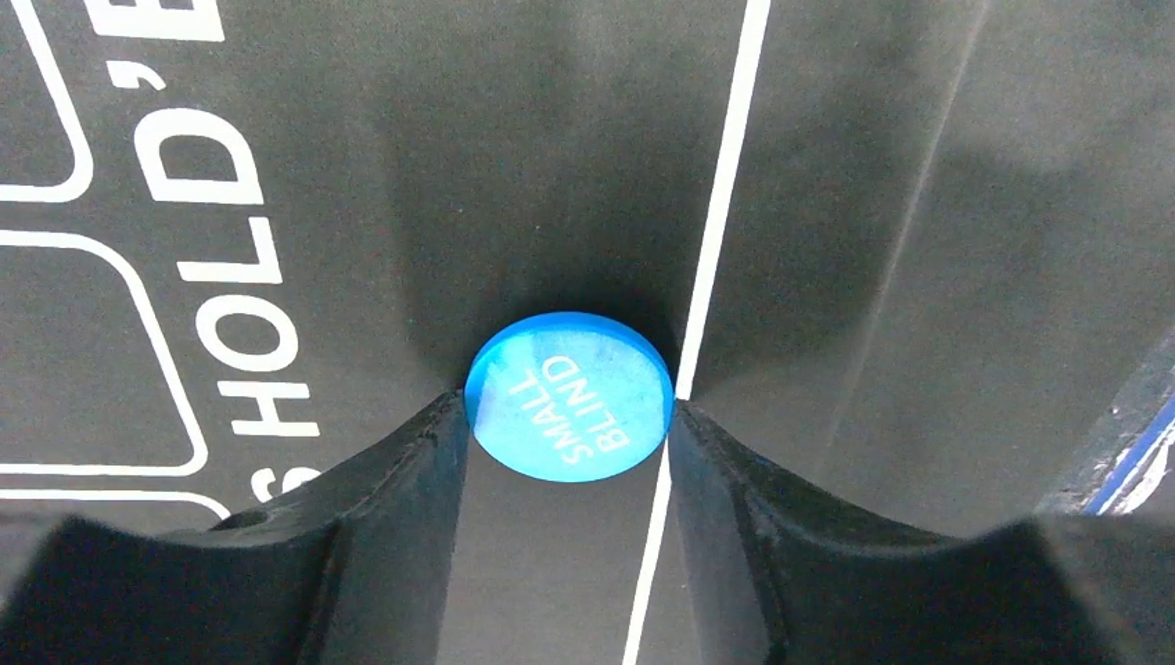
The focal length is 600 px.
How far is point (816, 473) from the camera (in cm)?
17.2
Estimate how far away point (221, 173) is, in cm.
11.8
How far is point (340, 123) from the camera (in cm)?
11.4
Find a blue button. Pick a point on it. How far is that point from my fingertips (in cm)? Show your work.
Where the fingertips would meet: at (566, 409), depth ~ 14.9 cm
Blue button: at (568, 391), depth ~ 14.0 cm
Ahead = object depth - fingertip depth = 14.0 - 14.9 = -0.9 cm
Right of the fingertips ~ 0.1 cm
Down from the fingertips ~ -0.5 cm
Distance = sqrt(ahead**2 + right**2 + down**2) = sqrt((-0.9)**2 + 0.1**2 + (-0.5)**2) = 1.0 cm
